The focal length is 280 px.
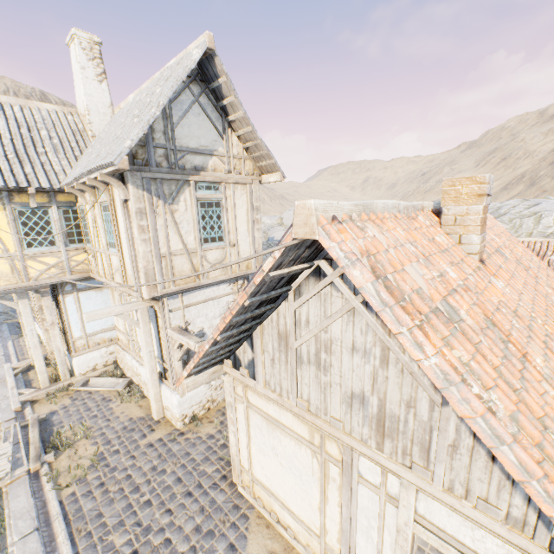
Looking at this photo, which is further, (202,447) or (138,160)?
(202,447)

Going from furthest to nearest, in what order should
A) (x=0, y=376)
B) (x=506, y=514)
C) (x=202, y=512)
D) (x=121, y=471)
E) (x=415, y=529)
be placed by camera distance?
(x=0, y=376)
(x=121, y=471)
(x=202, y=512)
(x=415, y=529)
(x=506, y=514)

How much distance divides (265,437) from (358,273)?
14.2 feet

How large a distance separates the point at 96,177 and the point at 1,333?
15.0 m

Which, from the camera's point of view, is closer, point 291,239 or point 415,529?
point 291,239

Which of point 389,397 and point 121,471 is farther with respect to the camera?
point 121,471

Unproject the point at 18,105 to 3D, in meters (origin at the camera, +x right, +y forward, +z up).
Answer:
(-8.77, 9.40, 5.83)

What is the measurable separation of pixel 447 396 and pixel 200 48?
8.06 m

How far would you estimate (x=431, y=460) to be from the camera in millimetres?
2889

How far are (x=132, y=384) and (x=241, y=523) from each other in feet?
20.9

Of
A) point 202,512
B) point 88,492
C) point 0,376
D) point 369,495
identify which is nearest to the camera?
point 369,495

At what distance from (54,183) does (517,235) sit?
24.7m

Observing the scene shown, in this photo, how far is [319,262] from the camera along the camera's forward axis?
3369 millimetres

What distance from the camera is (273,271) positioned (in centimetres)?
292

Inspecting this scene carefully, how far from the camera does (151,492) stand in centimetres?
620

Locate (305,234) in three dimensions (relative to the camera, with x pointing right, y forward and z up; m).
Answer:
(0.24, 2.39, 0.37)

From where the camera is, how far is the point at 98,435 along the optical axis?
25.8 ft

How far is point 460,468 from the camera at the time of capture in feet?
8.86

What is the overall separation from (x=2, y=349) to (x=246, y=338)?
1529 centimetres

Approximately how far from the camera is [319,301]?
3.53 meters

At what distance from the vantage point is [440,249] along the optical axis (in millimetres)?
3441

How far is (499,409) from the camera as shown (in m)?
1.89

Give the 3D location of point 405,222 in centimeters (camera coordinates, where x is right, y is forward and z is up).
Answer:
(161, 347, 68)
